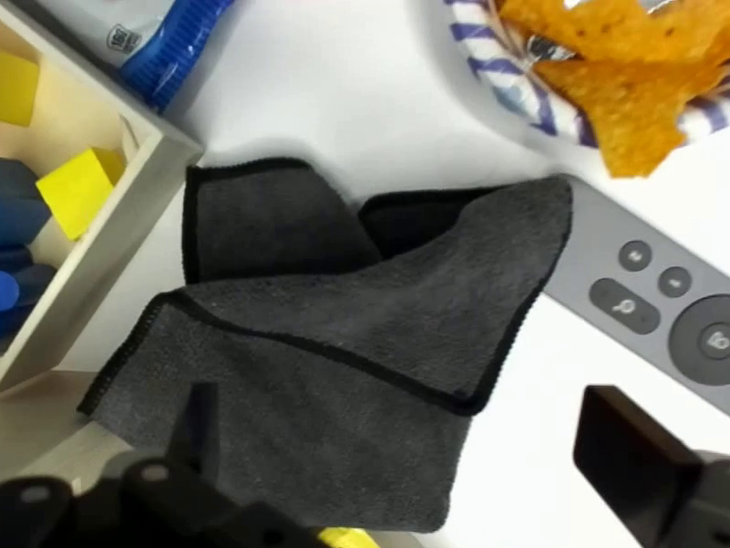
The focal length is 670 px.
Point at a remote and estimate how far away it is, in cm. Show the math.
Pixel: (669, 305)
Edge pixels: (644, 359), (707, 263)
Apparent size = sqrt((707 - 644)^2 + (359 - 263)^2) = 115 px
Physical size: about 4.6 cm
Distance from the camera = focal length * physical size / apparent size = 670 * 4.6 / 115 = 26.8 cm
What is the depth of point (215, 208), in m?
0.303
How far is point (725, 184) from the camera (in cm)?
27.4
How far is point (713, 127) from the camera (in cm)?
24.1
